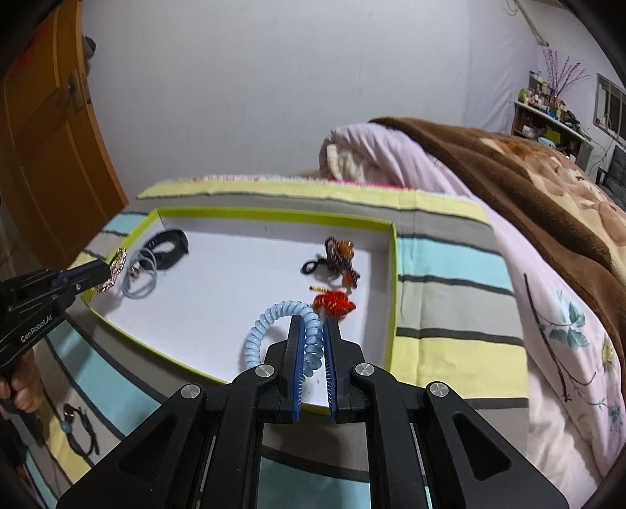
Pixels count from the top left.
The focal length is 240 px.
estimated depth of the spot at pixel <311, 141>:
1.15 metres.
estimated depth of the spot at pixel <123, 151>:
0.88 metres.
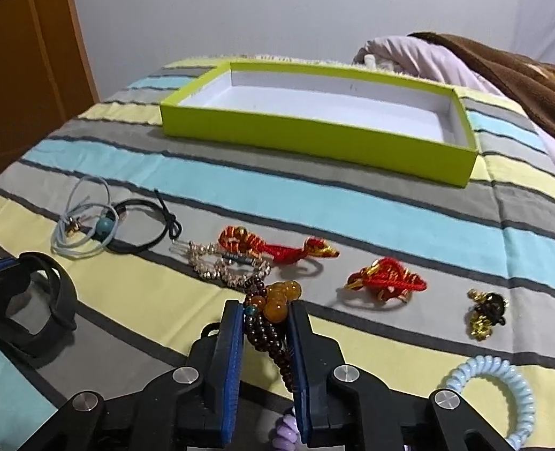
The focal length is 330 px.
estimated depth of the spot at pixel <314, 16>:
1.15 metres.
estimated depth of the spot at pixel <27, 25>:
0.69 metres.
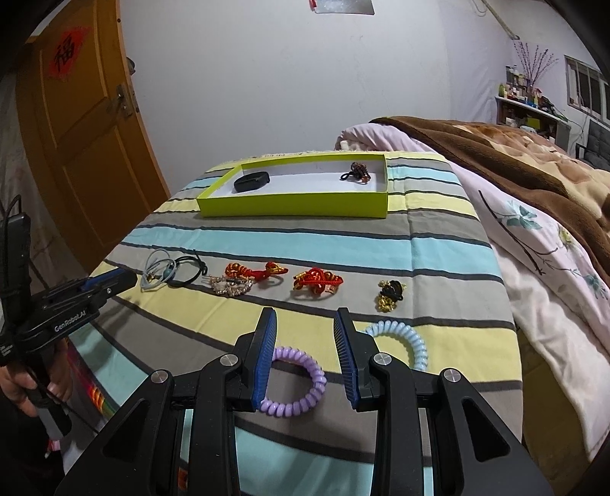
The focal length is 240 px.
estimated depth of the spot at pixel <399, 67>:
1.06 metres.
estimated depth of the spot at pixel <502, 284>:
0.16 metres.
